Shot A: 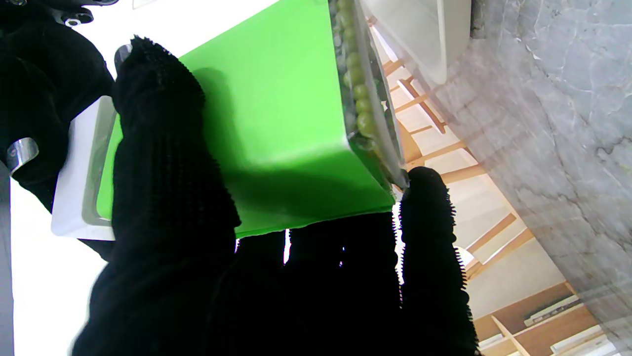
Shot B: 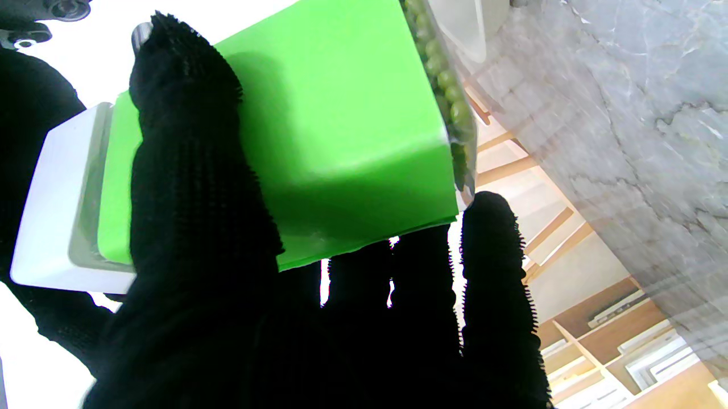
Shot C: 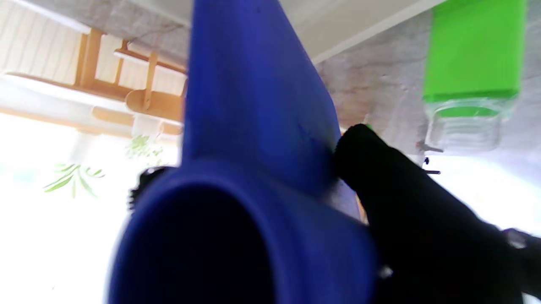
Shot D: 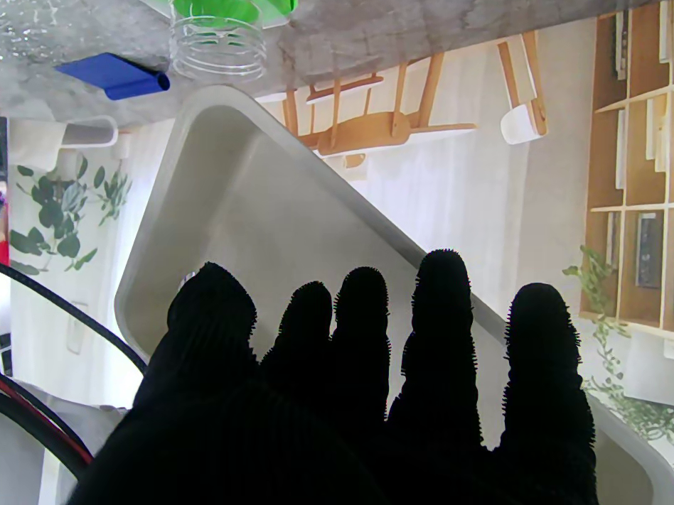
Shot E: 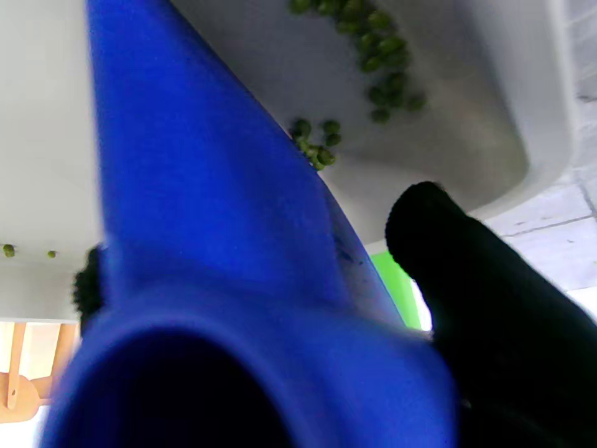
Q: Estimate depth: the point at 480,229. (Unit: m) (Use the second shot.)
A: Approximately 0.106 meters.
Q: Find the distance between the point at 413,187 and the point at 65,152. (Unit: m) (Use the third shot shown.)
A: Approximately 0.448 meters.
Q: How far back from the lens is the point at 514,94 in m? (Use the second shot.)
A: Approximately 0.385 meters.
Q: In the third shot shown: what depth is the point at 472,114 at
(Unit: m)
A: Approximately 0.181 meters.
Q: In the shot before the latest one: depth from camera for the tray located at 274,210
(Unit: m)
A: Approximately 0.244 meters.
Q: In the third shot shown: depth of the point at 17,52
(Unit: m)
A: Approximately 0.334 meters.
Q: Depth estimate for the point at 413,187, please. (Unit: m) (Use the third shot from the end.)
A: Approximately 0.064 meters.
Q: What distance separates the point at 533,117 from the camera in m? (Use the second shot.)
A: Approximately 0.375 meters.
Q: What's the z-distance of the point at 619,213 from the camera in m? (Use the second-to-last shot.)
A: Approximately 0.392 meters.
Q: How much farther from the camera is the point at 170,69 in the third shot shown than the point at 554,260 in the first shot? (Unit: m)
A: 0.085 meters.
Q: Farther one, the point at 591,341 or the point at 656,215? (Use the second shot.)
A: The point at 591,341.
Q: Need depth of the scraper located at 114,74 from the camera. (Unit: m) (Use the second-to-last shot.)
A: Approximately 0.573 meters.
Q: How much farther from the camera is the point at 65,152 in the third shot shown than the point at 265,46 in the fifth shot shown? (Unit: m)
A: 0.256 meters.
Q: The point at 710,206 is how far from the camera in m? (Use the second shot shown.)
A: Approximately 0.207 meters.
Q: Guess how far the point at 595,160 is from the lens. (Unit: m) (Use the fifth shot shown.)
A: Approximately 0.183 meters.
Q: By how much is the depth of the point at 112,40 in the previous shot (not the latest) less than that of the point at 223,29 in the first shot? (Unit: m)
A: 0.252 meters.
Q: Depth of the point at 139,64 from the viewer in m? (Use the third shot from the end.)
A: Approximately 0.433 meters.
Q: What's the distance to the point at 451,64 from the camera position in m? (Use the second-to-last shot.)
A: Approximately 0.532 meters.
